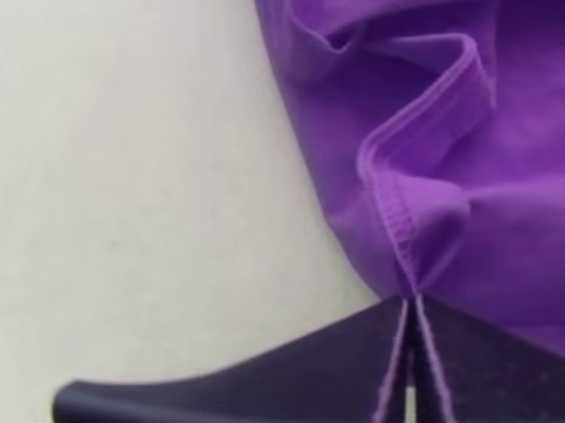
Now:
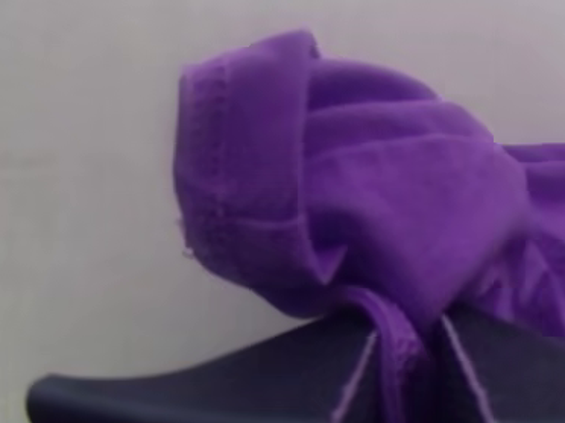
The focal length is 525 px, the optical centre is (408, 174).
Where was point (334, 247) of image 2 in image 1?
moved
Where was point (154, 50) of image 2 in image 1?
out of view
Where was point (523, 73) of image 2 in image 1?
out of view
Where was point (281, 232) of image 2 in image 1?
moved
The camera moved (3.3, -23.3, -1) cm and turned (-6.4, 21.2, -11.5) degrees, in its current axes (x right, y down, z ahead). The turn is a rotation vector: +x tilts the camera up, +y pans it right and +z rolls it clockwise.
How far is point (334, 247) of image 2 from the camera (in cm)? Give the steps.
Match in image 1: it moved, so can't triangulate
Estimated depth ≈ 9.4 cm
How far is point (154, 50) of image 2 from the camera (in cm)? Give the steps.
Match in image 1: out of view, so can't triangulate
Estimated depth ≈ 20.6 cm
